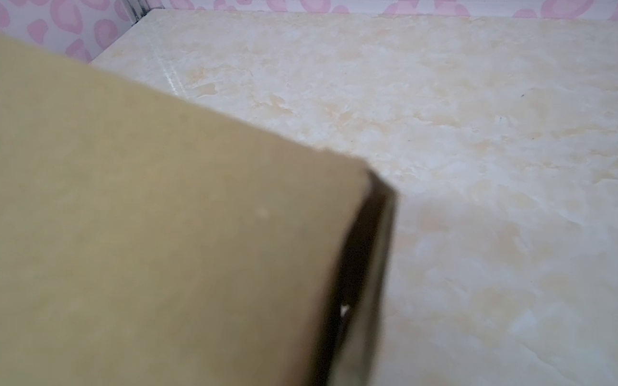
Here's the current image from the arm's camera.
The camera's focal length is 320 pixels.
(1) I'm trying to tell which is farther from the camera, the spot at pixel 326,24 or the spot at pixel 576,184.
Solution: My answer is the spot at pixel 326,24.
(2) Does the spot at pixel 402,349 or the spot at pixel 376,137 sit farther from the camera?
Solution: The more distant is the spot at pixel 376,137.
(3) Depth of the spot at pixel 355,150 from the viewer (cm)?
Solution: Depth: 35.2 cm.
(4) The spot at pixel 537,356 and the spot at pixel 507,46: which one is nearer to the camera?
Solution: Looks like the spot at pixel 537,356.
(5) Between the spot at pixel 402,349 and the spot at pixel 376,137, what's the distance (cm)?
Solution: It comes to 20.7 cm.
